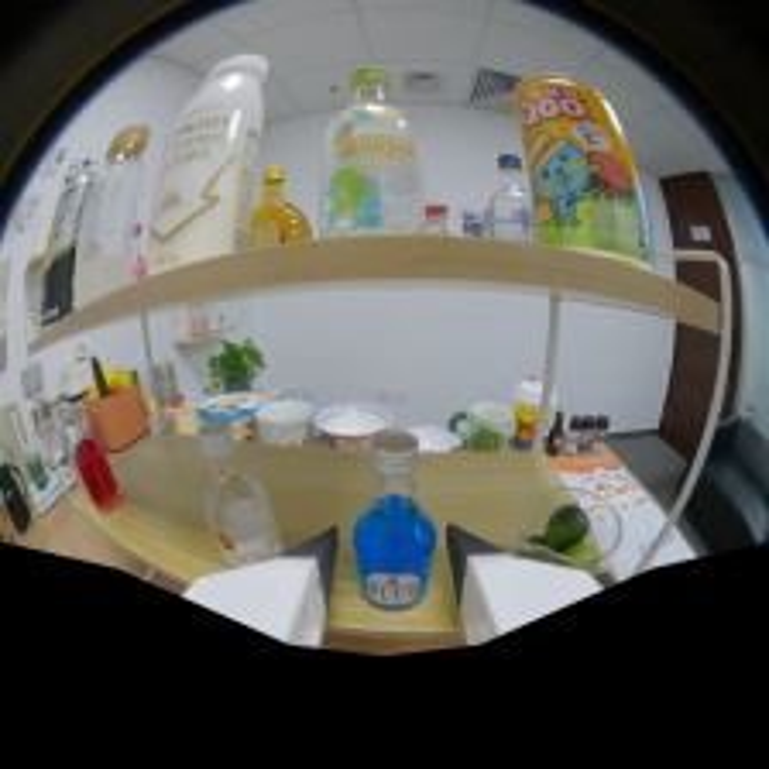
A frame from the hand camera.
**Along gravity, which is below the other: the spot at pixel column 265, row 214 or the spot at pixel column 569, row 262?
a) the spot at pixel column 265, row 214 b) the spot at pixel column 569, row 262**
b)

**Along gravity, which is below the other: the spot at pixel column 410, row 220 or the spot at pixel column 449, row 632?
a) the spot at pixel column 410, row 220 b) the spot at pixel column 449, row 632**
b)

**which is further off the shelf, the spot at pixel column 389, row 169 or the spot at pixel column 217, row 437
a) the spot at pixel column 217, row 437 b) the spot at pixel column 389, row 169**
b)

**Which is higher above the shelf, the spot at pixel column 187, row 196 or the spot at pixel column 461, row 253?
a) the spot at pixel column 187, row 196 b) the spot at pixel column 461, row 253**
a)

